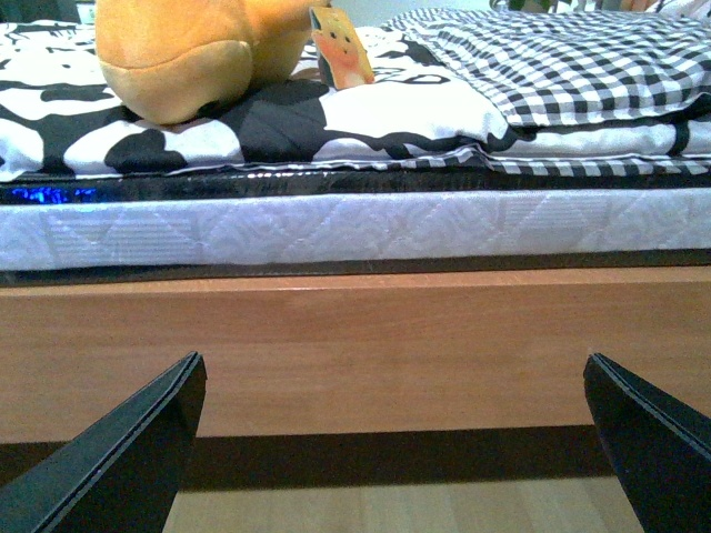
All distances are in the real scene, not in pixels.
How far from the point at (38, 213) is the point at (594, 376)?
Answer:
35.1 cm
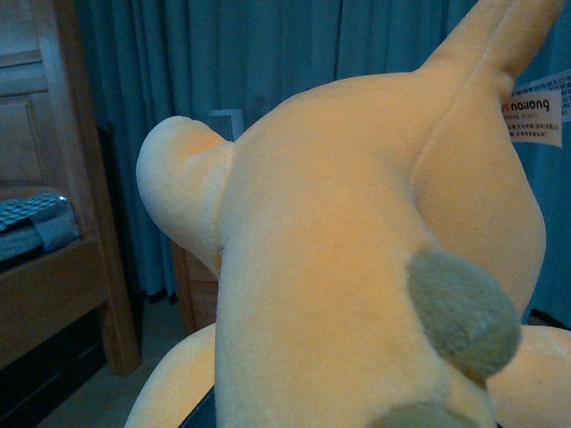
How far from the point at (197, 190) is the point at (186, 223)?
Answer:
1.1 cm
